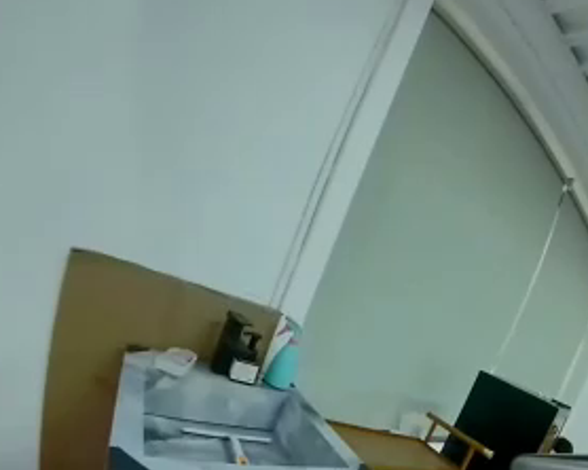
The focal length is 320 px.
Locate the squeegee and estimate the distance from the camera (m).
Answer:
[233,439], 0.644 m

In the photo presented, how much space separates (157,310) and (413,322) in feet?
3.944

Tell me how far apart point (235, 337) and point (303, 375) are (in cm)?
57.9

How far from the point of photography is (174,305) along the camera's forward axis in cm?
82.0

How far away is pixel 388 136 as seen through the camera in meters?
1.329

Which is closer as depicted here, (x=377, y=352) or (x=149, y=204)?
(x=149, y=204)

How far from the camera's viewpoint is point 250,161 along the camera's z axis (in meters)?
0.919

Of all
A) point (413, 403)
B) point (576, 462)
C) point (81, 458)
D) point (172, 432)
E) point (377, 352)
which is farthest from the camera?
point (413, 403)

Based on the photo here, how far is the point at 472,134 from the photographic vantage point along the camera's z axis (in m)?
1.569

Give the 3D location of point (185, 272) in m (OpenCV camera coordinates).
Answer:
(-0.296, 0.091, 0.852)

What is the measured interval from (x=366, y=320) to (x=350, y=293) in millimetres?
170

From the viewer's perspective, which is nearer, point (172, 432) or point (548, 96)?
point (172, 432)

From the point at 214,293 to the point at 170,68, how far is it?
604mm

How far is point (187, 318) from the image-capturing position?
2.729 ft

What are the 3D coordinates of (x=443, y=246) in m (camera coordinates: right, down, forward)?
(0.740, 0.031, 1.527)

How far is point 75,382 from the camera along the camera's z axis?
0.704m

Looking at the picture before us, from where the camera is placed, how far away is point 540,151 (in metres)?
1.908

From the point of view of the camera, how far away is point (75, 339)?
71.4cm
